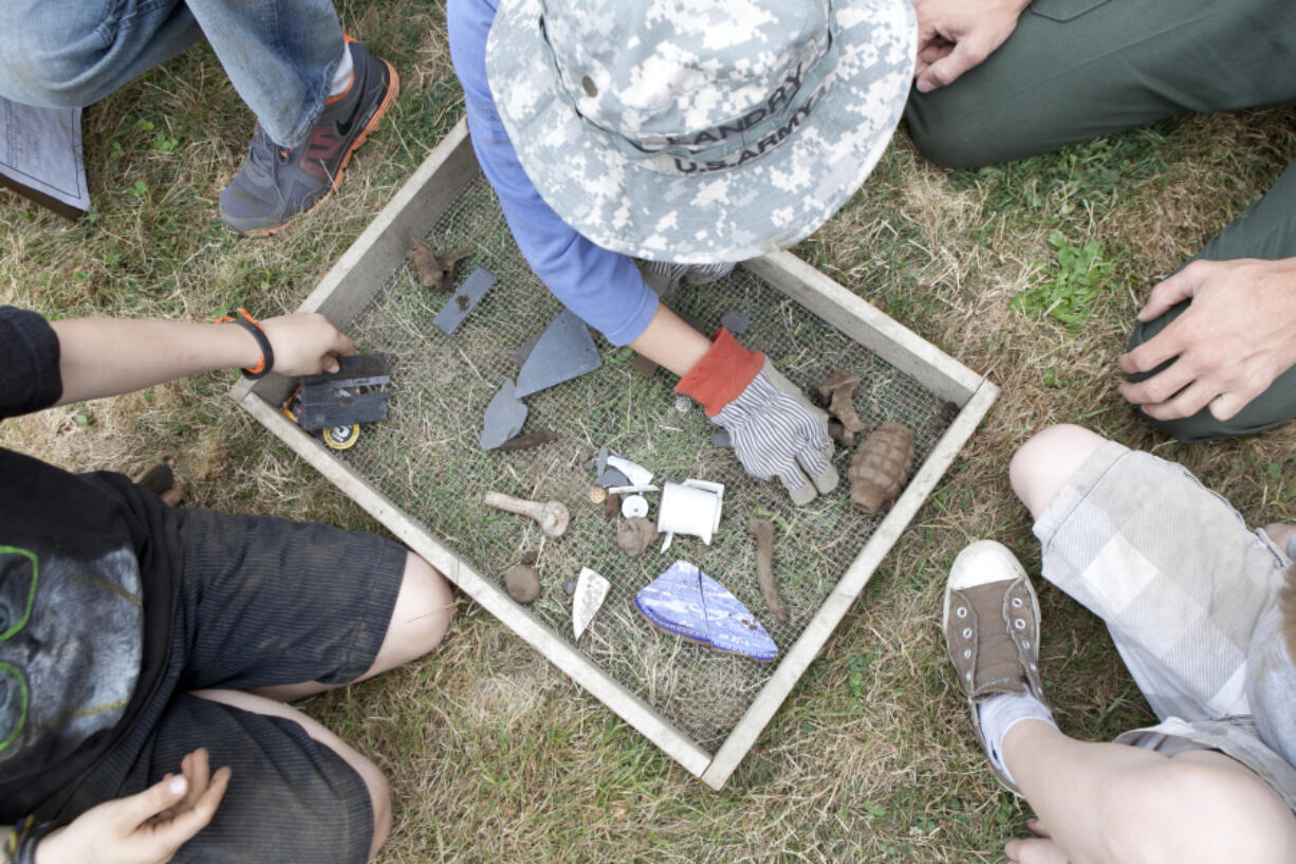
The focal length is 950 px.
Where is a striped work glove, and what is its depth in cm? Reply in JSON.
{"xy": [763, 418], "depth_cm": 86.5}
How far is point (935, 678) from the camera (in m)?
0.91
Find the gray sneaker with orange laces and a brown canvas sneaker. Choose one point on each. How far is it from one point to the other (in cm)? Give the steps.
Gray sneaker with orange laces: at (311, 161), depth ≈ 102.5 cm
Brown canvas sneaker: at (993, 630), depth ≈ 87.5 cm
Gap in the image plane ≈ 83.4 cm
Depth gap = 102.5 − 87.5 = 15.0 cm
Distance = √(gap in the image plane² + depth gap²) = √(83.4² + 15.0²) = 84.7 cm
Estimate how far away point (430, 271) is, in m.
0.96
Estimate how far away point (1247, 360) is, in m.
0.80
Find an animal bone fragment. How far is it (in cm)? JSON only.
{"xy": [767, 568], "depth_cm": 89.5}
